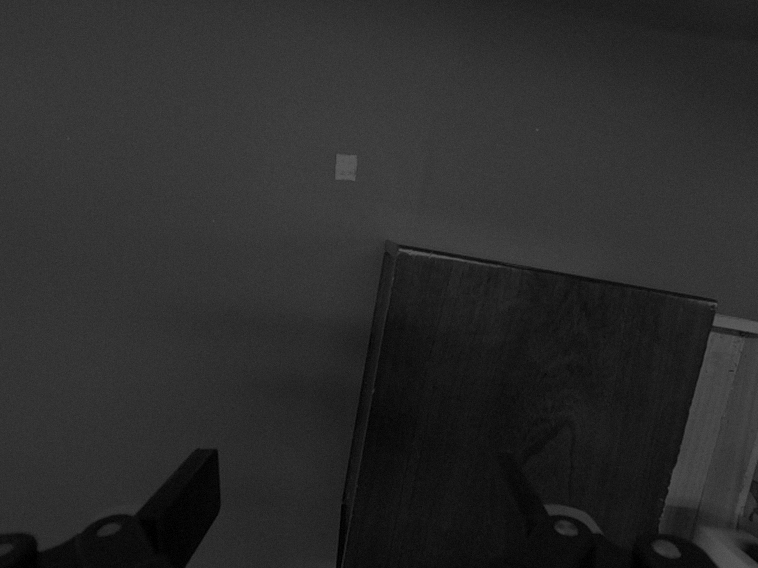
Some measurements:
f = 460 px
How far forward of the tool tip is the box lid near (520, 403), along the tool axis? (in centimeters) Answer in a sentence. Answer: I'd say 19.0 centimetres.
